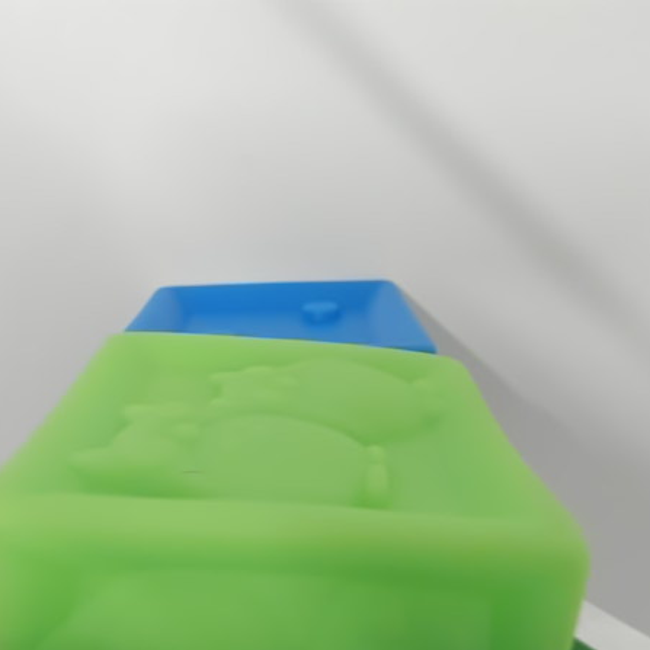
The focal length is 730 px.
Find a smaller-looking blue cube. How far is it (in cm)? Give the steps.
Location: (320, 311)
Edges: (149, 298), (415, 317)
Apparent size = sqrt((415 - 149)^2 + (317 - 298)^2) = 267 px
Physical size: about 5.6 cm
Depth = focal length * physical size / apparent size = 730 * 5.6 / 267 = 15.3 cm
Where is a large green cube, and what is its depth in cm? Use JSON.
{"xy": [371, 567], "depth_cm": 6.7}
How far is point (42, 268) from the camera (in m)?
0.162
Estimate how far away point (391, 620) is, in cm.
6.9
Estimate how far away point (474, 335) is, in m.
0.167
